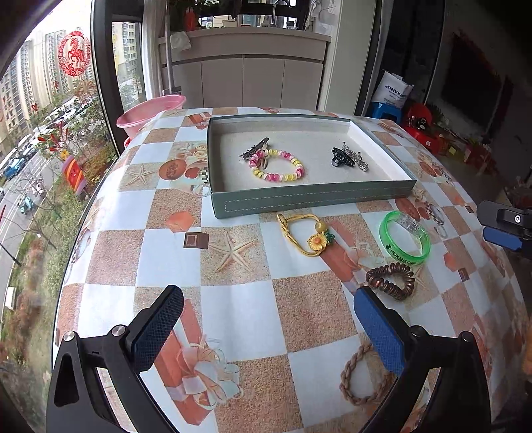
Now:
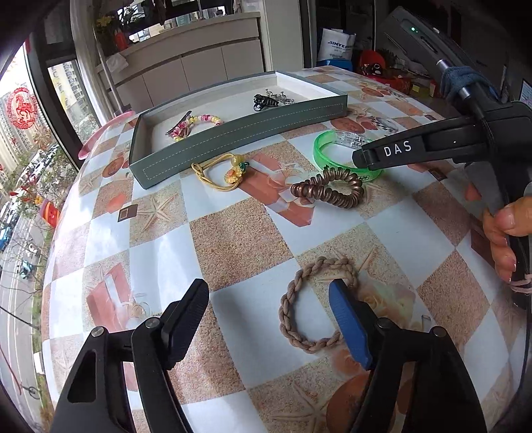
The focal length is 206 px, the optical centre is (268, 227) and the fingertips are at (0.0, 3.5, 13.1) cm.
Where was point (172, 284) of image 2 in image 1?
[250, 337]
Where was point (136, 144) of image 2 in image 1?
[210, 159]
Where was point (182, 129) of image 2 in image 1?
[259, 158]
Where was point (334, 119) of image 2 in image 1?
[398, 198]
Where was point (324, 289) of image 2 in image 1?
[373, 361]
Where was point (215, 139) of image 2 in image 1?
[303, 195]
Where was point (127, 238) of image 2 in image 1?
[198, 273]
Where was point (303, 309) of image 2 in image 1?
[357, 374]
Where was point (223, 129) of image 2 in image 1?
[312, 188]
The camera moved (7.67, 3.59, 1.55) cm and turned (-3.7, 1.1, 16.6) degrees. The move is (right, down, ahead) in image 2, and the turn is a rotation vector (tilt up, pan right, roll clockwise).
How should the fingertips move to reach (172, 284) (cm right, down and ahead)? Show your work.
In image 1: (250, 337)
Lens distortion: too large to triangulate
Estimated depth ≈ 13.2 cm
Right of the camera ≈ -6.9 cm
Down from the camera ≈ 4.0 cm
From the fingertips = (right, down, depth) − fingertips = (-6.9, 4.0, 13.2) − (0.0, 3.5, 13.1) = (-6.9, 0.5, 0.1) cm
Would the fingertips close on that exact spot? no
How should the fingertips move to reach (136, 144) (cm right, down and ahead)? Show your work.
In image 1: (210, 159)
Lens distortion: too large to triangulate
Estimated depth ≈ 21.8 cm
Right of the camera ≈ -17.8 cm
Down from the camera ≈ -11.3 cm
From the fingertips = (right, down, depth) − fingertips = (-17.8, -11.3, 21.8) − (0.0, 3.5, 13.1) = (-17.8, -14.8, 8.7) cm
Would the fingertips close on that exact spot? no
